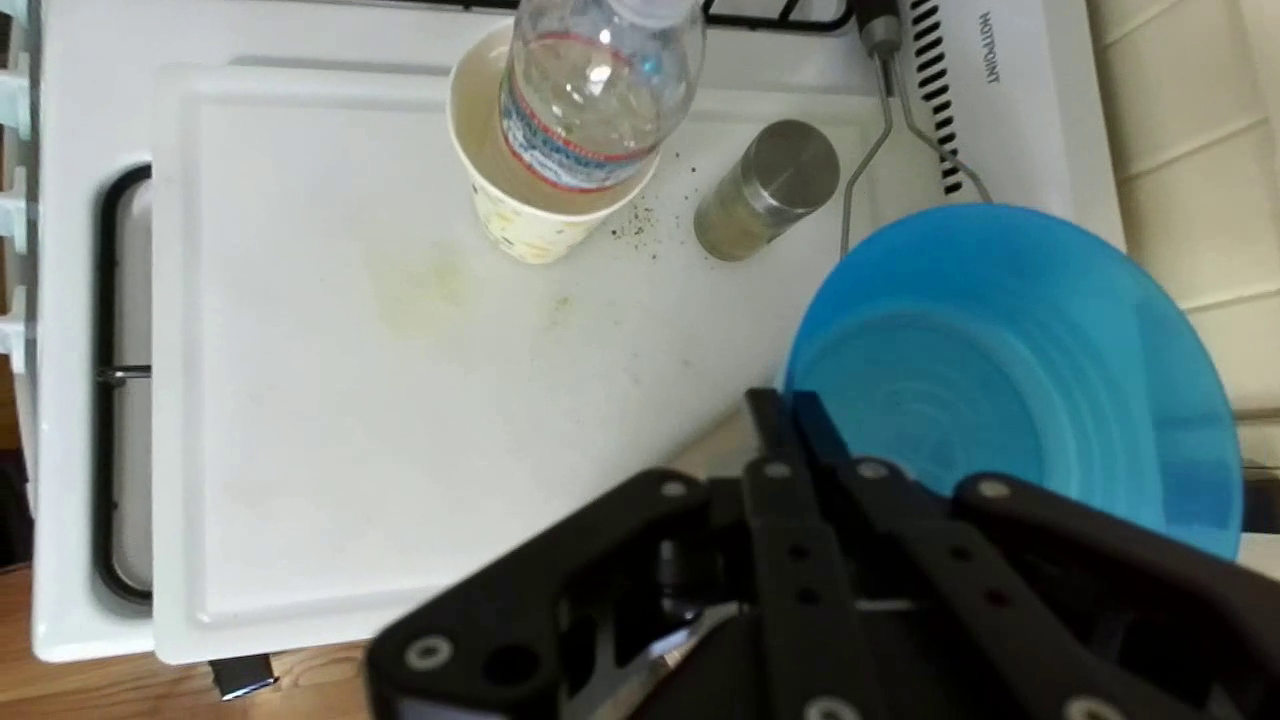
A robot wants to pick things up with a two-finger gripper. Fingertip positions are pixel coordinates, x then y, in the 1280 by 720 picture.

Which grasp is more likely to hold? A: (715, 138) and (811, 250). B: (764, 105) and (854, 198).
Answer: A

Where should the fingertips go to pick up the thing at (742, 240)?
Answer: [[725, 139], [815, 237]]

